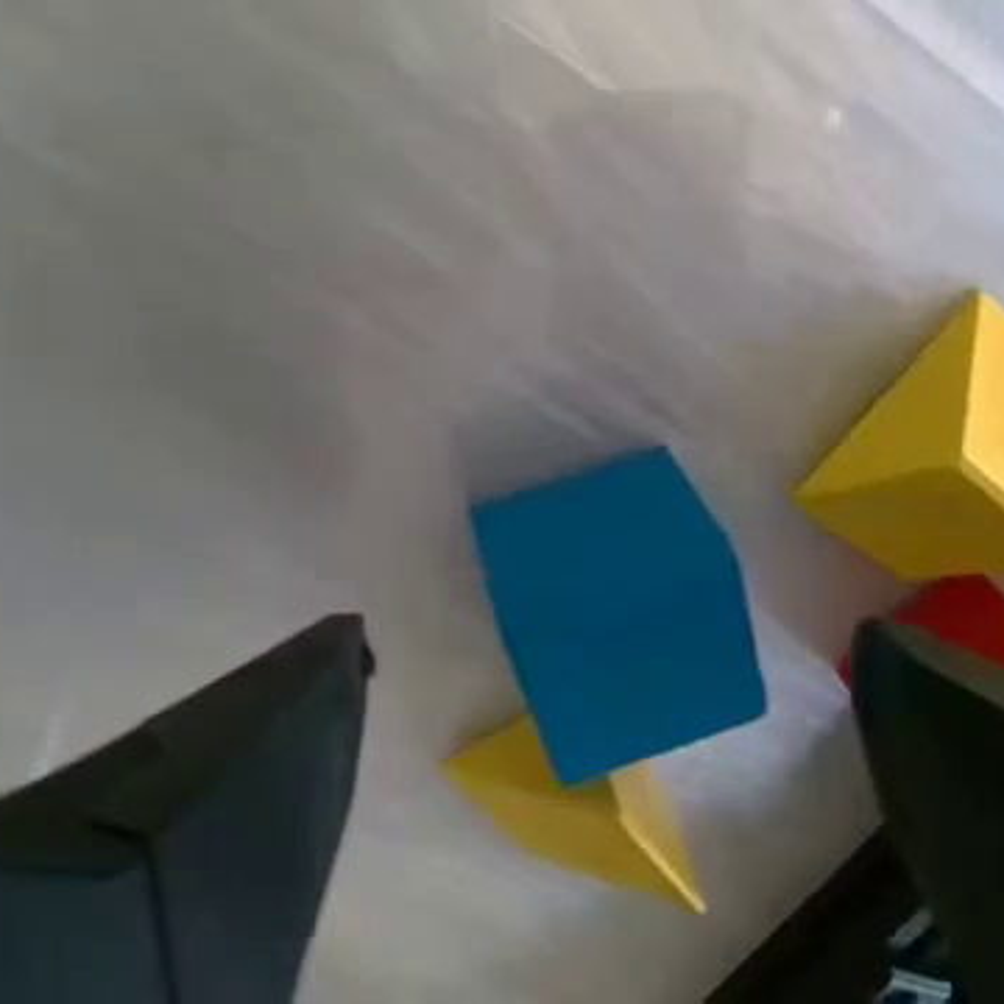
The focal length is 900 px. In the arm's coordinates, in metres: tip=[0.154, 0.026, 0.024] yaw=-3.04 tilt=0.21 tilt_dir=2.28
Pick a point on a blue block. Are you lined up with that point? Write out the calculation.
Blue block: pixel (617, 606)
Where the gripper would land: (609, 609)
Offset right in the picture: about 0.001 m
Offset up in the picture: about 0.001 m
Picture right, in the arm's axes = (cos(yaw), sin(yaw)) = (cos(-3.04), sin(-3.04)) = (-0.995, -0.101)
Picture up, in the arm's axes = (-sin(yaw), cos(yaw)) = (0.101, -0.995)
Move = offset right * picture right + offset up * picture up = 0.001 * (-0.995, -0.101) + 0.001 * (0.101, -0.995) = (-0.001, -0.001) m
Target = tip + move = (0.154, 0.026) + (-0.001, -0.001) = (0.153, 0.025) m
Length of the move = sqrt((-0.001)^2 + (-0.001)^2) = 0.001 m
Lined up (within 0.02 m)? 0.001 < 0.02, so yes
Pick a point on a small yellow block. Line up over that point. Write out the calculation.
Small yellow block: pixel (581, 810)
Where the gripper would land: (609, 609)
Offset right in the picture: about -0.001 m
Offset up in the picture: about -0.041 m
Picture right, in the arm's axes = (cos(yaw), sin(yaw)) = (cos(-3.04), sin(-3.04)) = (-0.995, -0.101)
Picture up, in the arm's axes = (-sin(yaw), cos(yaw)) = (0.101, -0.995)
Move = offset right * picture right + offset up * picture up = -0.001 * (-0.995, -0.101) + (-0.041) * (0.101, -0.995) = (-0.003, 0.041) m
Target = tip + move = (0.154, 0.026) + (-0.003, 0.041) = (0.151, 0.067) m
Length of the move = sqrt((-0.003)^2 + 0.041^2) = 0.041 m
Lined up before moving (within 0.02 m)? 0.041 >= 0.02, so no
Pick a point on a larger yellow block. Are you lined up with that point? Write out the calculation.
Larger yellow block: pixel (957, 444)
Where the gripper would land: (609, 609)
Offset right in the picture: about 0.045 m
Offset up in the picture: about 0.020 m
Picture right, in the arm's axes = (cos(yaw), sin(yaw)) = (cos(-3.04), sin(-3.04)) = (-0.995, -0.101)
Picture up, in the arm's axes = (-sin(yaw), cos(yaw)) = (0.101, -0.995)
Move = offset right * picture right + offset up * picture up = 0.045 * (-0.995, -0.101) + 0.020 * (0.101, -0.995) = (-0.043, -0.024) m
Target = tip + move = (0.154, 0.026) + (-0.043, -0.024) = (0.111, 0.002) m
Length of the move = sqrt((-0.043)^2 + (-0.024)^2) = 0.049 m
Lined up (within 0.02 m)? 0.049 >= 0.02, so no
